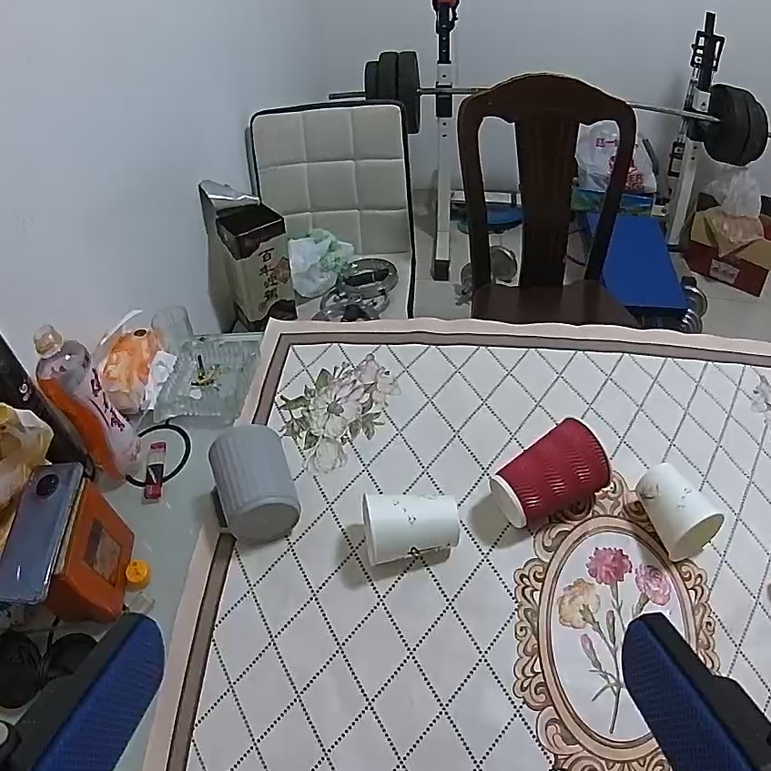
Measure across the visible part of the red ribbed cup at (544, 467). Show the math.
Physical size ≈ 7.2 cm
Opposite edges: (530, 446), (569, 504)
Size in pixels = √((569 − 530)² + (504 − 446)²) = 70 px
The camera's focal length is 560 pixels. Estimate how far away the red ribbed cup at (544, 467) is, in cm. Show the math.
Distance from the camera = focal length × physical size / size in pixels = 560 × 7.2 / 70 = 57.6 cm
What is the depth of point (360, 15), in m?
1.654
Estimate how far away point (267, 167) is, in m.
1.308
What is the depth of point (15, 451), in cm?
50.6
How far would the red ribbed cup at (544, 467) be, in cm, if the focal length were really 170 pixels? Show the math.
Distance from the camera = focal length × physical size / size in pixels = 170 × 7.2 / 70 = 17.5 cm
